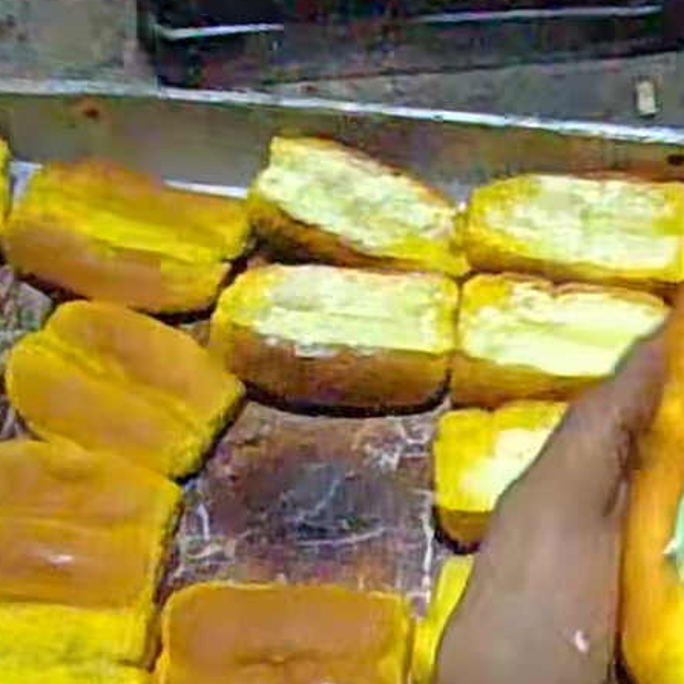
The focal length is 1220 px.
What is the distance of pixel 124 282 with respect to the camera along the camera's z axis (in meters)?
0.652

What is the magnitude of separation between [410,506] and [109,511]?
0.147 m

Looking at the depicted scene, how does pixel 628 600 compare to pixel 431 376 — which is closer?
pixel 628 600

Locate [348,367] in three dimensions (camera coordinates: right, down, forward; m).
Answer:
(0.004, 0.013, 0.603)

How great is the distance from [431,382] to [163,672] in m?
0.187

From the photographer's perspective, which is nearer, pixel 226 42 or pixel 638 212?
pixel 638 212

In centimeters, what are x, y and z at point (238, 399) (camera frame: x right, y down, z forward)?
(-5.2, 2.9, 62.0)

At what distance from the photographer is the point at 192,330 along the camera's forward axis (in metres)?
0.648

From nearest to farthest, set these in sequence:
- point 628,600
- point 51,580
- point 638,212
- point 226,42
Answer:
point 628,600 → point 51,580 → point 638,212 → point 226,42

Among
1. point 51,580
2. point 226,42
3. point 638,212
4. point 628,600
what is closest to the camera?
point 628,600

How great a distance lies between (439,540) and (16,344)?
24.8cm

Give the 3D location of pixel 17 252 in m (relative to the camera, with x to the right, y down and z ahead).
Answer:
(-0.177, -0.048, 0.683)

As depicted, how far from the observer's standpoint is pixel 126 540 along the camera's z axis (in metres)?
0.592

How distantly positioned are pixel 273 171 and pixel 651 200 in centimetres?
19.8

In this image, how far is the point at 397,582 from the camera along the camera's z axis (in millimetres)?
595

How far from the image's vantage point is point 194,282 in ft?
2.142

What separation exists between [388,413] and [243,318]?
0.086m

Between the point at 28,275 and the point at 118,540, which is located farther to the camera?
the point at 28,275

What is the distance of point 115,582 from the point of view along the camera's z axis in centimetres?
57.5

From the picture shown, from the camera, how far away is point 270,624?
57.0cm

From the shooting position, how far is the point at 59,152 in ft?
2.354

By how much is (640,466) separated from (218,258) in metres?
0.414

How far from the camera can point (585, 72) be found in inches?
38.00
